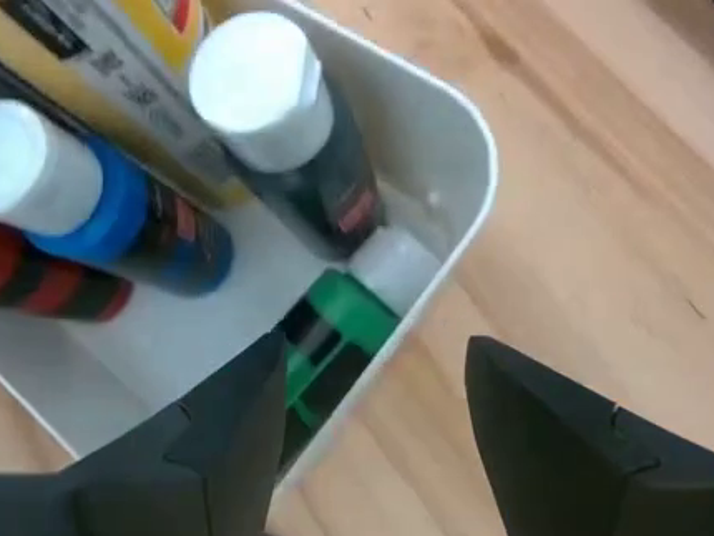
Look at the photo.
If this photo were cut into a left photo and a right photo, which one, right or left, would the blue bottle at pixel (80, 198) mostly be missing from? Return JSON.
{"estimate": "right"}

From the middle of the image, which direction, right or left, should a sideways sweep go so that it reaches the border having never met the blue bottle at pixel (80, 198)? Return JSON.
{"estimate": "right"}

